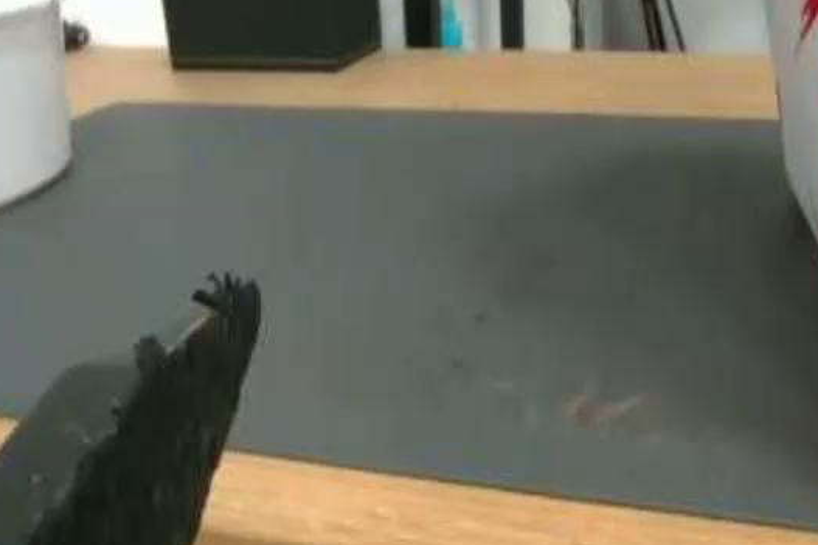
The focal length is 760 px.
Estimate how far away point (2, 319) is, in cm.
37.2
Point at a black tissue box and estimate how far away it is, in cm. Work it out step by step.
Pixel: (246, 5)
Opposite edges: (165, 11), (378, 1)
Size in pixels = √((378 − 165)² + (11 − 1)²) = 213 px
Actual size ≈ 22.6 cm
Depth = focal length × actual size ÷ size in pixels = 760 × 22.6 ÷ 213 = 80.6 cm
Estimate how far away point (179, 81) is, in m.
0.80
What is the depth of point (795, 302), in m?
0.36
